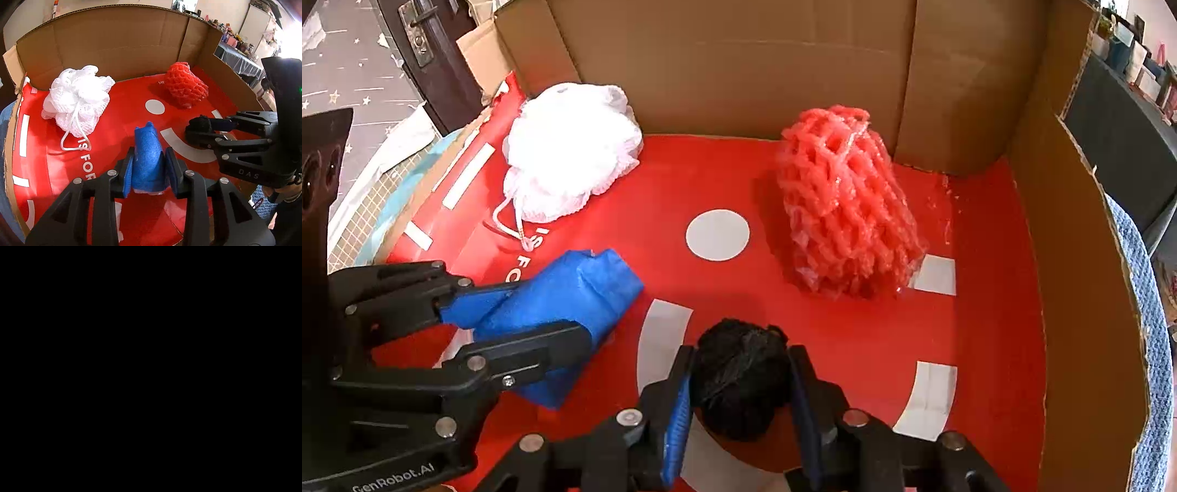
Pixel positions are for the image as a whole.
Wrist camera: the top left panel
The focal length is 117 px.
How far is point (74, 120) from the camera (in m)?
0.108
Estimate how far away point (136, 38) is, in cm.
14.6
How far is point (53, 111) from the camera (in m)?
0.097
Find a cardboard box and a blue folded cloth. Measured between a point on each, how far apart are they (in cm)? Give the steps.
Cardboard box: at (113, 47), depth: about 14.3 cm
Blue folded cloth: at (148, 157), depth: about 9.7 cm
Offset across the image: about 15.0 cm
Depth offset = 14.3 - 9.7 = 4.6 cm
Distance = sqrt(offset across the image^2 + depth offset^2) = sqrt(15.0^2 + 4.6^2) = 15.7 cm
